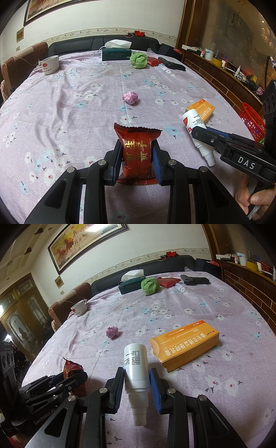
Checking: how far is the orange box @ (186, 344) from the white spray bottle @ (136, 363) (inches)? Reply in plain English.

Approximately 2.9 in.

By what amount is the spot at (168, 316) deeper than the spot at (164, 361) (inches)? Reply in plain English.

About 4.2 in further away.

Based on this photo, what's the distance between the spot at (164, 361) and the spot at (168, 316) (inches)? Reply in plain English.

I get 5.6 in.

What's the straight distance from the spot at (106, 257) over to the spot at (143, 272) (inches)? Reply in plain English.

Estimated: 61.9 in.

Next: the orange box @ (186, 344) or the spot at (106, 257), which is closer to the camera? Reply in plain English.

The orange box @ (186, 344) is nearer the lens.

